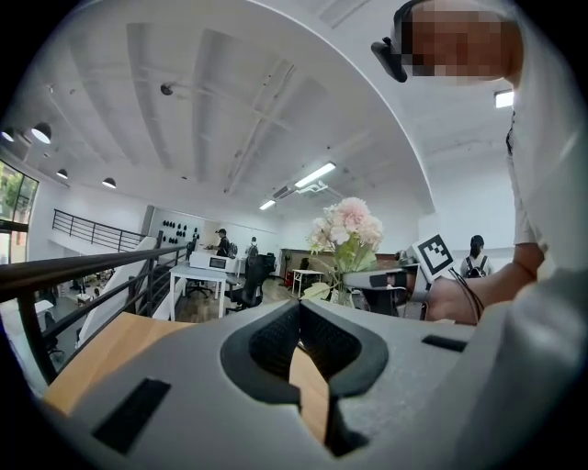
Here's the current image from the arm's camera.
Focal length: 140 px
<question>What depth does the camera see point x=316, y=113 at? In feet, please. Digits only.</question>
<answer>6.0</answer>
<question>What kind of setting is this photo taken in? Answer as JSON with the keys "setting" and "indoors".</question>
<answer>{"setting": "open office or workshop", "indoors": true}</answer>
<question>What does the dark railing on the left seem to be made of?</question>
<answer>The dark railing seems to be made of metal.</answer>
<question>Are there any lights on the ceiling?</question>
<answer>Yes, there are lights on the ceiling.</answer>
<question>Tell me the distance between the camera and point x=186, y=235. In feet, please. Digits only.</question>
<answer>18.1</answer>
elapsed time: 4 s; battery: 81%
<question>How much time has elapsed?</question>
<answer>The elapsed time is 4 seconds.</answer>
